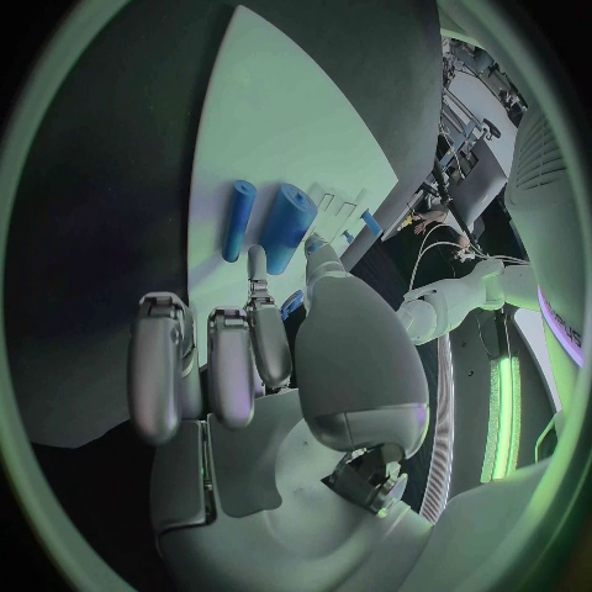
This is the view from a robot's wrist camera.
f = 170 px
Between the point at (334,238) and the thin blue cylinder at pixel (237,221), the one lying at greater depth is the point at (334,238).
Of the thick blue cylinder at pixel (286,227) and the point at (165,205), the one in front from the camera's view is the point at (165,205).
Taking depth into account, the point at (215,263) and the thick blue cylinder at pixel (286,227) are 6.5 centimetres apart.
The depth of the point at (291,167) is 10.8 centimetres.
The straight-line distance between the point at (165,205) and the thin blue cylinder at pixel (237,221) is 4.3 centimetres.
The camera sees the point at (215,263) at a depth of 12.9 centimetres.
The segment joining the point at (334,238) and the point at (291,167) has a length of 16.9 centimetres.
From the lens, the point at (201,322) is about 18.2 centimetres away.
